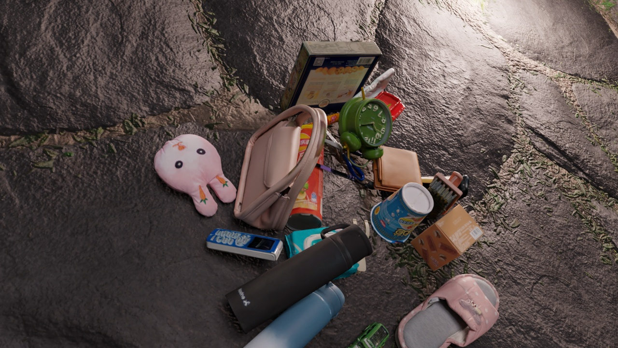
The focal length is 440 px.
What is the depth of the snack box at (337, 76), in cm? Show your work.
Edge pixels: (281, 108), (379, 48)
True size across the view: about 25.3 cm
Size in pixels = sqrt((379 - 281)^2 + (108 - 48)^2) = 115 px
Depth = focal length * true size / size in pixels = 440 * 25.3 / 115 = 96.8 cm
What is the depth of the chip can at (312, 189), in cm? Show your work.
Edge pixels: (312, 123), (296, 230)
True size across the view: about 21.4 cm
Size in pixels = sqrt((312 - 296)^2 + (230 - 123)^2) = 108 px
Depth = focal length * true size / size in pixels = 440 * 21.4 / 108 = 87.2 cm
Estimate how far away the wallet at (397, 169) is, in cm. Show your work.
Edge pixels: (372, 168), (419, 168)
True size across the view: about 10.4 cm
Size in pixels = 419 - 372 = 47 px
Depth = focal length * true size / size in pixels = 440 * 10.4 / 47 = 97.4 cm
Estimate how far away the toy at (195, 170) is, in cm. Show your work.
Edge pixels: (165, 142), (230, 202)
True size across the view: about 16.1 cm
Size in pixels = sqrt((230 - 165)^2 + (202 - 142)^2) = 88 px
Depth = focal length * true size / size in pixels = 440 * 16.1 / 88 = 80.5 cm
